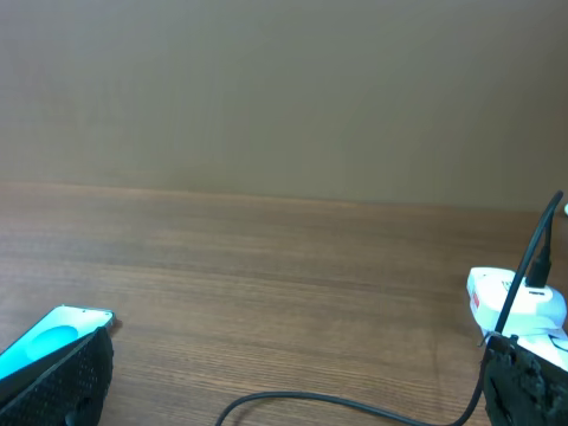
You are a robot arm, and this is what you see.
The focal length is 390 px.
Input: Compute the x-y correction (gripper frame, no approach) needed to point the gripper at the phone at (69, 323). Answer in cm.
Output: 21.7 cm left, 17.3 cm down
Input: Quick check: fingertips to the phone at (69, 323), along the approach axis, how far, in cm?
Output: 20.9 cm
